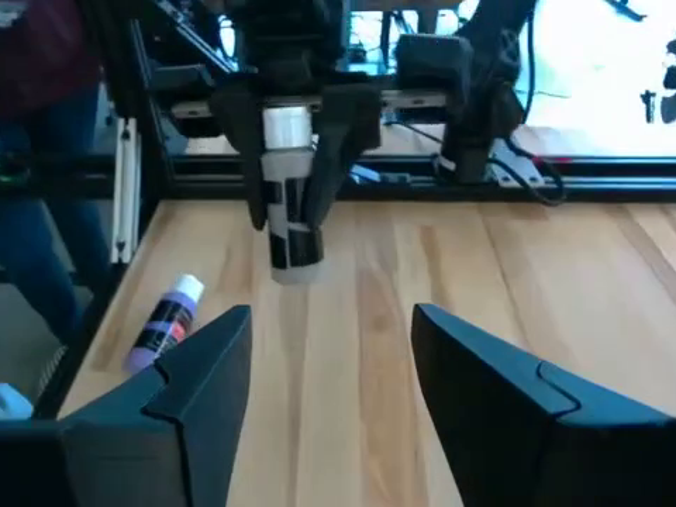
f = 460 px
The point at <604, 69> to the point at <226, 335>, how far?
a) 538.2 cm
b) 320.8 cm
c) 191.3 cm

b)

Say which is nearer to the lens: the point at <226, 335> or the point at <338, 411>.
a) the point at <338, 411>
b) the point at <226, 335>

b)

Which is further off, the point at <454, 93> or the point at <206, 157>?
a) the point at <454, 93>
b) the point at <206, 157>

b)

Judging from the image, how far is the point at <206, 157> from the point at <620, 86>?
a) 446.4 cm
b) 266.3 cm

b)

Which sits closer to the camera, the point at <331, 431> or the point at <604, 69>, in this frame?
a) the point at <604, 69>
b) the point at <331, 431>

b)

